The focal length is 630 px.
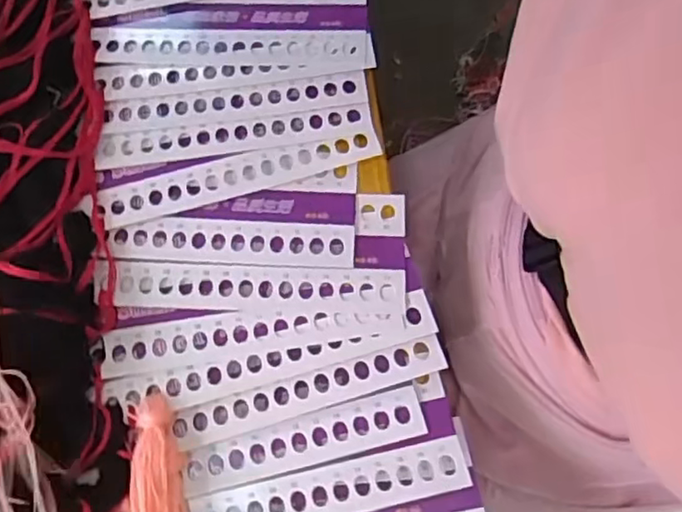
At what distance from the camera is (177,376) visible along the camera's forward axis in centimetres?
40.2

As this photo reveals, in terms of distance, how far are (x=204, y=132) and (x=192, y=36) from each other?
80 millimetres

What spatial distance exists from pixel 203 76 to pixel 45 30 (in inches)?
4.49

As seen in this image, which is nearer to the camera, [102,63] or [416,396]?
[416,396]

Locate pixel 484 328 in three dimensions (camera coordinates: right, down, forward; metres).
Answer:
(0.100, 0.051, 0.446)

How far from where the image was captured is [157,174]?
1.436 ft

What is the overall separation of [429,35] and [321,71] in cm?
86.1

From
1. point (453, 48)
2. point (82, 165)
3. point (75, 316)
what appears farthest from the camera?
point (453, 48)

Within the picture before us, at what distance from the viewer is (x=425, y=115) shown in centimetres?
120.7

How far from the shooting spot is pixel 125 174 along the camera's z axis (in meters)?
0.438

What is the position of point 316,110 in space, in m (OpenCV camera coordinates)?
(-0.017, -0.103, 0.449)

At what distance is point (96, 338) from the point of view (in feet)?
1.335

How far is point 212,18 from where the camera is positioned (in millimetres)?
472

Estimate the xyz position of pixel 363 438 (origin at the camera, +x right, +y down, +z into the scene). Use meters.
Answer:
(0.014, 0.115, 0.398)

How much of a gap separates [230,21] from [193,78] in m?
0.055

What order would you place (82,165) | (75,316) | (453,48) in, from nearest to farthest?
(75,316), (82,165), (453,48)

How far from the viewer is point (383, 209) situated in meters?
0.439

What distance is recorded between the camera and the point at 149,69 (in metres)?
0.458

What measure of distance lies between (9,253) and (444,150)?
360mm

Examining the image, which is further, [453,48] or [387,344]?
[453,48]

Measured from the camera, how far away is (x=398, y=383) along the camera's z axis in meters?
0.405

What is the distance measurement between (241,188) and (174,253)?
64 millimetres

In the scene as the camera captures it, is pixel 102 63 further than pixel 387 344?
Yes
